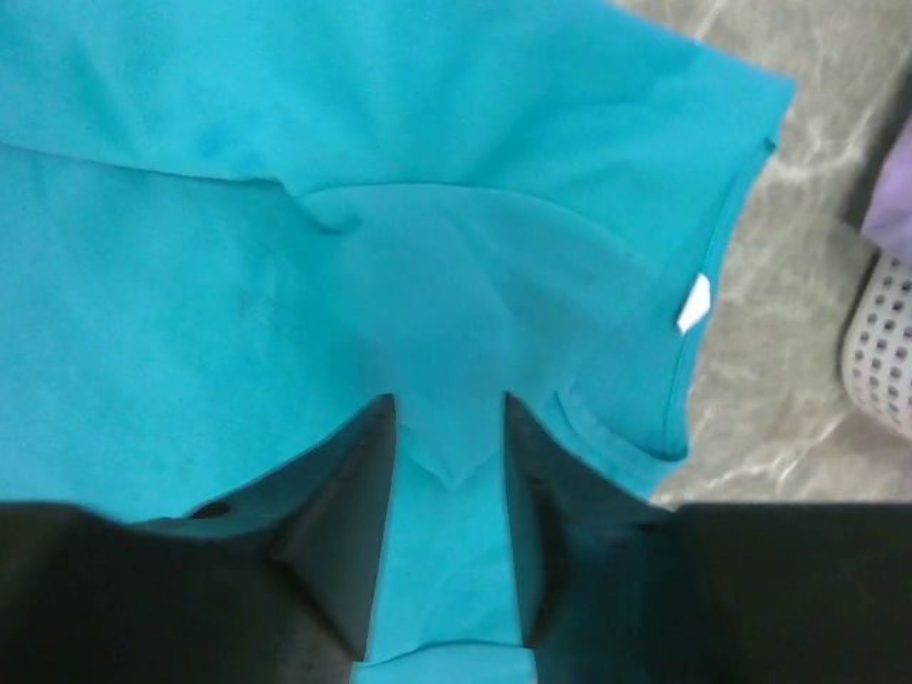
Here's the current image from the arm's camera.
Is the small white tag less than 10cm away from the gripper tips or not?
A: Yes
B: No
Answer: B
How far away is the teal cloth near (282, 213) from the hand's fingertips?
A: 4.9cm
B: 10.1cm
Answer: B
